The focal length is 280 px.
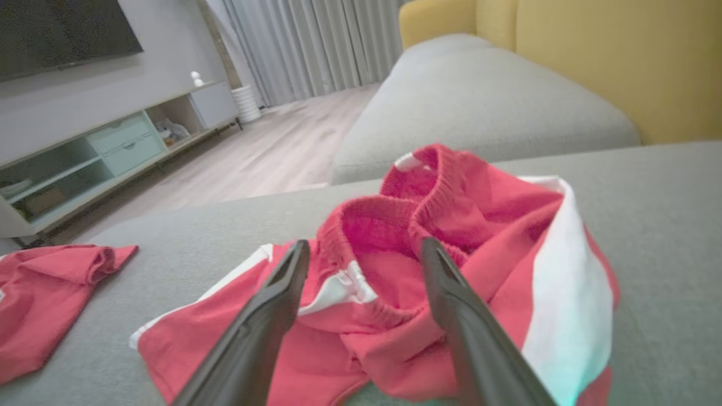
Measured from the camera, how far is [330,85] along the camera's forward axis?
11.273 ft

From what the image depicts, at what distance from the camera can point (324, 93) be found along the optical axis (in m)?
3.498

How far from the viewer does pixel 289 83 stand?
11.517 feet

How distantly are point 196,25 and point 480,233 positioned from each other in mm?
3771

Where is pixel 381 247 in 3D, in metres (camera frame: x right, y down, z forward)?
(0.013, 0.014, 0.181)

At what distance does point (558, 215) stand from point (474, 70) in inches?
33.16

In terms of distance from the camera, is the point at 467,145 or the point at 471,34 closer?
the point at 467,145

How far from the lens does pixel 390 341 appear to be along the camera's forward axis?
12.4 centimetres

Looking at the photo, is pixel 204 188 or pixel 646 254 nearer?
pixel 646 254

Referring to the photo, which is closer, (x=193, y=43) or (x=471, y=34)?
(x=471, y=34)

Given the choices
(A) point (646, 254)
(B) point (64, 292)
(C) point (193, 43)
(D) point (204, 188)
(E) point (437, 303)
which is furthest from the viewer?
(C) point (193, 43)

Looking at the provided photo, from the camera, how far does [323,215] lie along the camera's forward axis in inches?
12.07

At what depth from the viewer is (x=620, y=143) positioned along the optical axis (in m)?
0.429

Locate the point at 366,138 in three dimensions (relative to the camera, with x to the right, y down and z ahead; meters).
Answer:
(0.010, -0.181, 0.582)

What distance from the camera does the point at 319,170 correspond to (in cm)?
145.4

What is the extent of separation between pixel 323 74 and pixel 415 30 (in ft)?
4.734

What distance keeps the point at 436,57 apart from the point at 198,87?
2093mm

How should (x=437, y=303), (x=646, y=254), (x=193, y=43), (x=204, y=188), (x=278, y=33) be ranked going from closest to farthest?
1. (x=437, y=303)
2. (x=646, y=254)
3. (x=204, y=188)
4. (x=193, y=43)
5. (x=278, y=33)

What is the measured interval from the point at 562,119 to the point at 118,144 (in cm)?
232.8

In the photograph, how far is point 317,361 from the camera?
0.157 metres

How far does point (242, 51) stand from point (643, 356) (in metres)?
4.272

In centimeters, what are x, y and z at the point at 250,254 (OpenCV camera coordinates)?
(-11.0, 2.9, 27.4)

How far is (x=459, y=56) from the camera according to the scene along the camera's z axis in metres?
1.137
